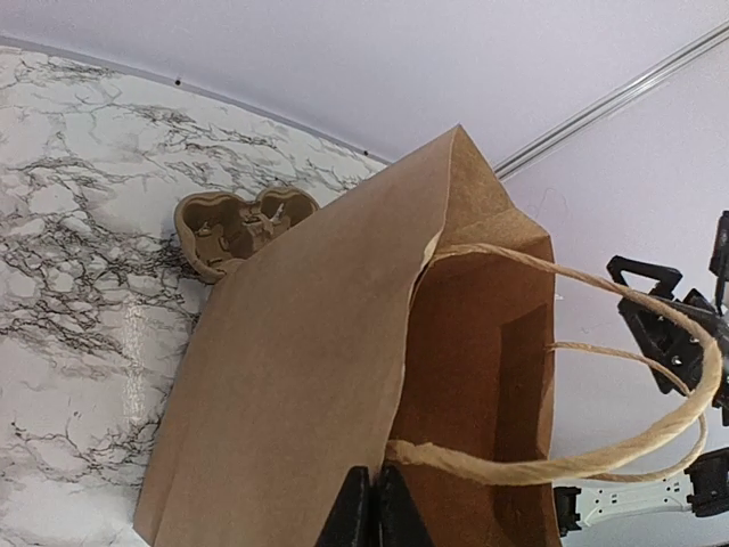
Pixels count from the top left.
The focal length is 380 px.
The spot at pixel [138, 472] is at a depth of 27.9 cm.
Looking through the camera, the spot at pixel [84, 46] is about 38.4 cm away.
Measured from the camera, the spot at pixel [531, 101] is 72.7 cm away.
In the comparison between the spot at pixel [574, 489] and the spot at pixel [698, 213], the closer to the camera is the spot at pixel [574, 489].
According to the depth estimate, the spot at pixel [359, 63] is 57.7 cm from the camera.
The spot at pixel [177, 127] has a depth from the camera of 46.4 cm.
